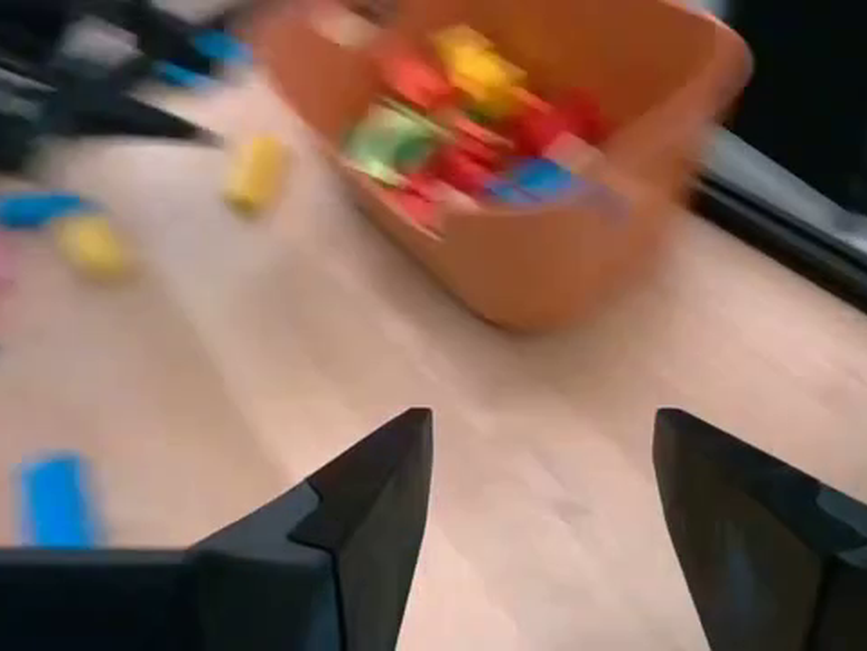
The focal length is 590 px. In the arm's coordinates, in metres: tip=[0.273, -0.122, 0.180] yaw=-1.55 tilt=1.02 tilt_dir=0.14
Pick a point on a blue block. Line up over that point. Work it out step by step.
Blue block: at (60, 521)
Spot straight below the gripper: (592, 624)
Offset right in the image ≈ -0.270 m
Offset up in the image ≈ 0.051 m
Image right, in the arm's axes = (cos(yaw), sin(yaw)) = (cos(-1.55), sin(-1.55)) = (0.021, -1.000)
Image up, in the arm's axes = (-sin(yaw), cos(yaw)) = (1.000, 0.021)
Move = offset right · image right + offset up · image up = -0.270 · (0.021, -1.000) + 0.051 · (1.000, 0.021) = (0.045, 0.271) m
Goal = tip + move = (0.273, -0.122) + (0.045, 0.271) = (0.318, 0.149) m
Length of the move = √(0.045² + 0.271²) = 0.275 m
Lined up before moving (within 0.02 m)? 0.275 ≥ 0.02, so no
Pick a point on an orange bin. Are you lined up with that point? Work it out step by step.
Orange bin: at (539, 261)
Spot straight below the gripper: (592, 624)
Offset right in the image ≈ -0.007 m
Offset up in the image ≈ 0.147 m
Image right, in the arm's axes = (cos(yaw), sin(yaw)) = (cos(-1.55), sin(-1.55)) = (0.021, -1.000)
Image up, in the arm's axes = (-sin(yaw), cos(yaw)) = (1.000, 0.021)
Move = offset right · image right + offset up · image up = -0.007 · (0.021, -1.000) + 0.147 · (1.000, 0.021) = (0.147, 0.010) m
Goal = tip + move = (0.273, -0.122) + (0.147, 0.010) = (0.420, -0.112) m
Length of the move = √(0.147² + 0.010²) = 0.147 m
Lined up (within 0.02 m)? 0.147 ≥ 0.02, so no
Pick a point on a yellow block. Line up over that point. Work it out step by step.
Yellow block: at (261, 156)
Spot straight below the gripper: (592, 624)
Offset right in the image ≈ -0.228 m
Offset up in the image ≈ 0.342 m
Image right, in the arm's axes = (cos(yaw), sin(yaw)) = (cos(-1.55), sin(-1.55)) = (0.021, -1.000)
Image up, in the arm's axes = (-sin(yaw), cos(yaw)) = (1.000, 0.021)
Move = offset right · image right + offset up · image up = -0.228 · (0.021, -1.000) + 0.342 · (1.000, 0.021) = (0.337, 0.235) m
Goal = tip + move = (0.273, -0.122) + (0.337, 0.235) = (0.610, 0.113) m
Length of the move = √(0.337² + 0.235²) = 0.411 m
Lined up before moving (within 0.02 m)? 0.411 ≥ 0.02, so no
